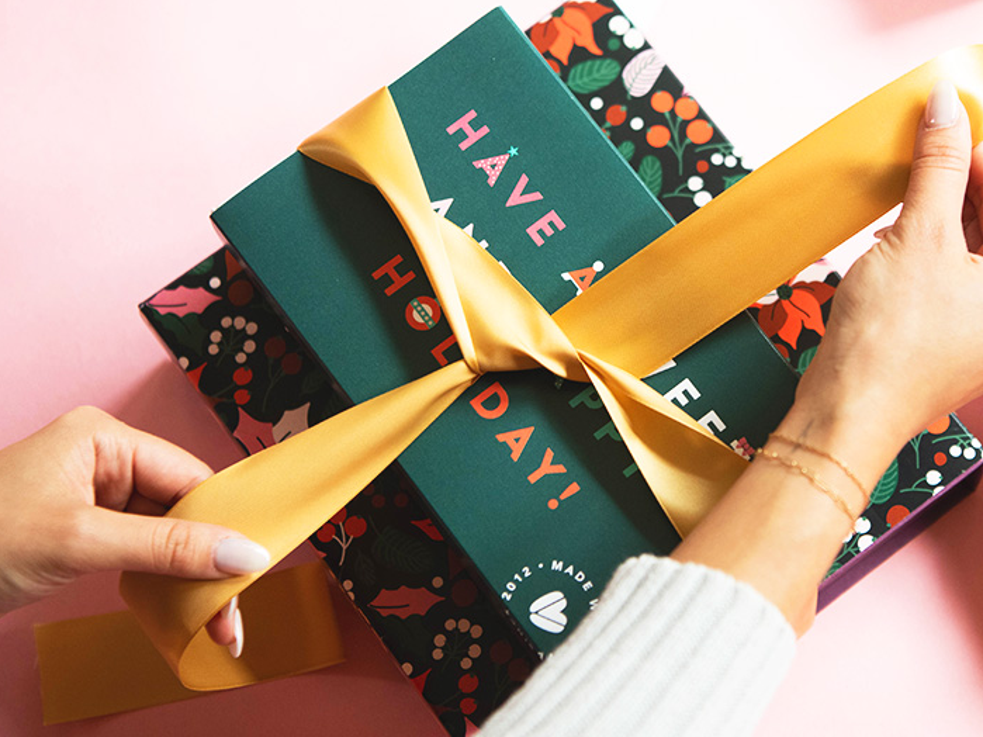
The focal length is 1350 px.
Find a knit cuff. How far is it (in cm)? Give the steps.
Location: (660, 660)
Edges: (485, 723), (786, 622)
Apparent size = sqrt((786 - 485)^2 + (723 - 622)^2) = 317 px
True size ≈ 8.2 cm
Distance = focal length * true size / apparent size = 1350 * 8.2 / 317 = 34.9 cm
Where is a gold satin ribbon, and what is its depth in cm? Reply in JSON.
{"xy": [581, 331], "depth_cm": 40.0}
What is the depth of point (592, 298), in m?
0.399
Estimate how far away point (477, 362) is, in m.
0.395
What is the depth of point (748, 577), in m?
0.355
